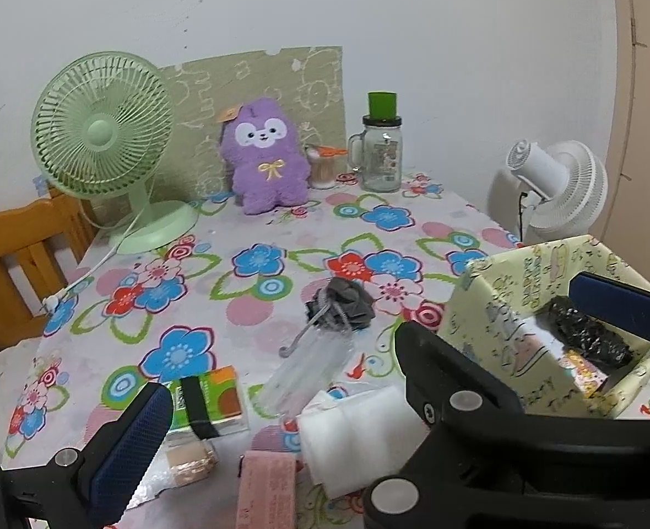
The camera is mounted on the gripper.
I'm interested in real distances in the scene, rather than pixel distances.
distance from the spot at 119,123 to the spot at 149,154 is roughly 3 in
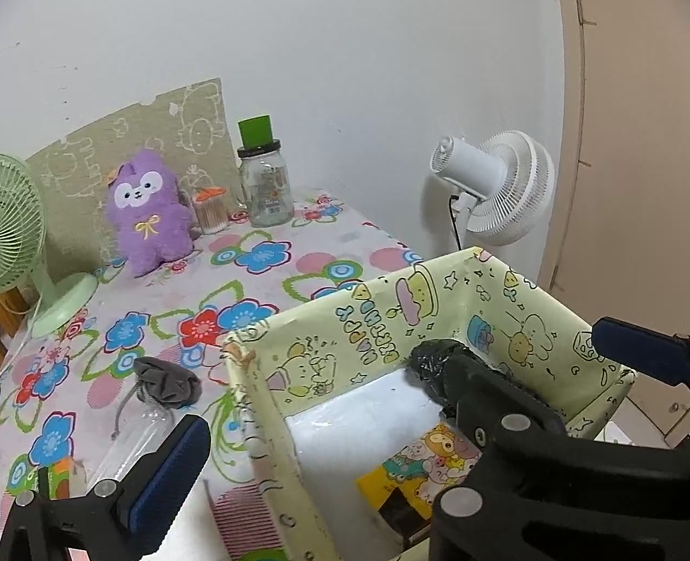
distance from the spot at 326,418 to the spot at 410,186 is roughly 28 in
